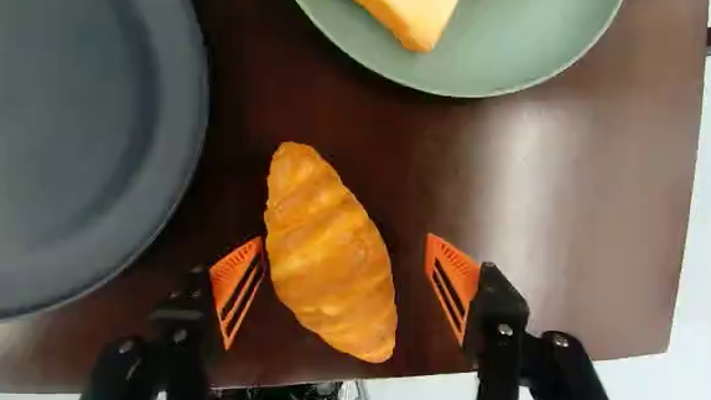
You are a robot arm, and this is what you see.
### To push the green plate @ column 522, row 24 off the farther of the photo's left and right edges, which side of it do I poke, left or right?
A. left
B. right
B. right

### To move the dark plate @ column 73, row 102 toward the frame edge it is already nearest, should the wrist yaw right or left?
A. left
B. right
B. right

